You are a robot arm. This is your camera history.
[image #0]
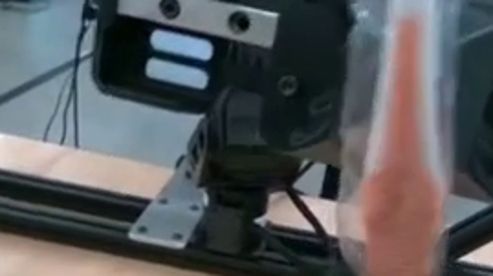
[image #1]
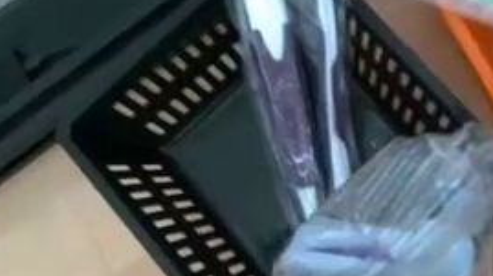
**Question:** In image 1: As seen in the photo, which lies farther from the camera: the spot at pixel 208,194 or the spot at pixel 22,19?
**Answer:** The spot at pixel 22,19 is further.

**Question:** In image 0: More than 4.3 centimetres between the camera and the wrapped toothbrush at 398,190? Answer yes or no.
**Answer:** Yes.

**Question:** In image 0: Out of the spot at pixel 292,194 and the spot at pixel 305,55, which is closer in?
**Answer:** It's the spot at pixel 305,55.

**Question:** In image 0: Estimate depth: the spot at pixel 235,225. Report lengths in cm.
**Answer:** It's roughly 50.9 centimetres from the lens.

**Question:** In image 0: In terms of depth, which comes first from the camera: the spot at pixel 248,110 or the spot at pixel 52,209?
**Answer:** It looks like the spot at pixel 248,110 is nearer.

